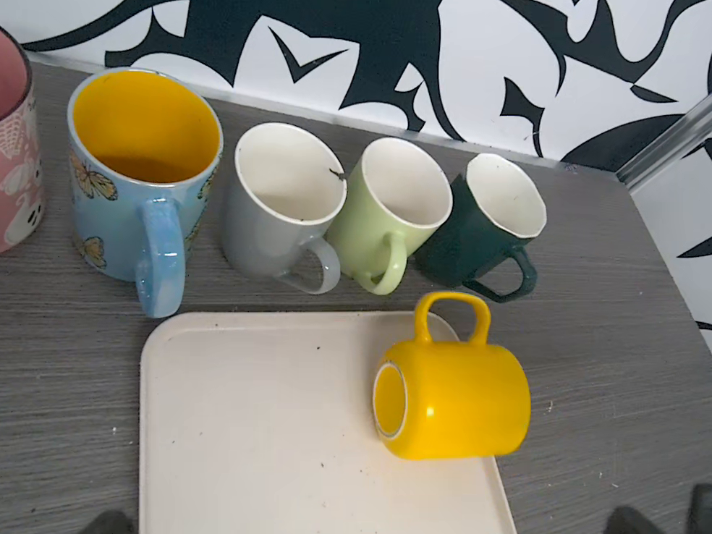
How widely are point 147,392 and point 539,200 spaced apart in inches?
13.81

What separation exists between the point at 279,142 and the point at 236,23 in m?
0.18

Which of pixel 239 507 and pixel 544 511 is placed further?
pixel 544 511

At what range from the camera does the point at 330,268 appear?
333 mm

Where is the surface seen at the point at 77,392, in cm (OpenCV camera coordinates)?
(-17.5, 7.4, 30.7)

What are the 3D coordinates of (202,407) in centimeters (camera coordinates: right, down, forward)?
(-10.4, 9.0, 33.3)

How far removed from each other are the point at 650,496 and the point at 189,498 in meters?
0.44

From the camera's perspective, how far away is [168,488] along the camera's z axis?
0.30m

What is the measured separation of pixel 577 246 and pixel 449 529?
1.347 feet

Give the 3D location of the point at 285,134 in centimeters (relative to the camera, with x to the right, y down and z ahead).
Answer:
(-5.1, -9.1, 35.3)

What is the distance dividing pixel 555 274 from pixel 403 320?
24.8 centimetres

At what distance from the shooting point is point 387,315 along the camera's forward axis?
435mm

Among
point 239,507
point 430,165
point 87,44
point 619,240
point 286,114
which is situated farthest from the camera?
point 619,240

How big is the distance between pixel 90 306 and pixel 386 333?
0.23m

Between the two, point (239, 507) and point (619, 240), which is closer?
point (239, 507)

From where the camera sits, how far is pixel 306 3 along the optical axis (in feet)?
1.51

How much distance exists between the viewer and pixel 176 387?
13.07 inches

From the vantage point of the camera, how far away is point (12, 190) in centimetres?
28.3

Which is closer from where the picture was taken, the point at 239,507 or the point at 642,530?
the point at 642,530

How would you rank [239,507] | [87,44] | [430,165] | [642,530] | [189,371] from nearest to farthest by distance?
[642,530]
[239,507]
[189,371]
[430,165]
[87,44]

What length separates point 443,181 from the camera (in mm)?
405

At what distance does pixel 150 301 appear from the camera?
0.969 feet

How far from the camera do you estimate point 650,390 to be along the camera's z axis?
22.16 inches
